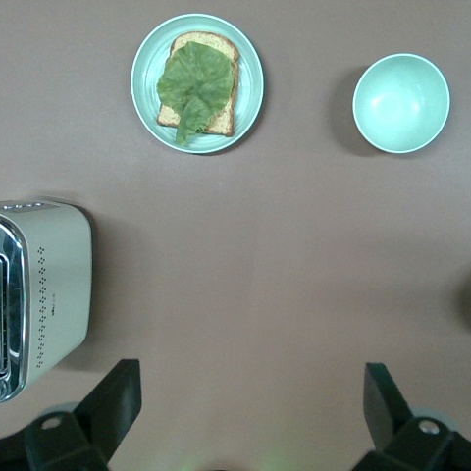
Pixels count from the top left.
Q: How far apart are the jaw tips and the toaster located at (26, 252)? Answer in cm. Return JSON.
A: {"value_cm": 41.8}
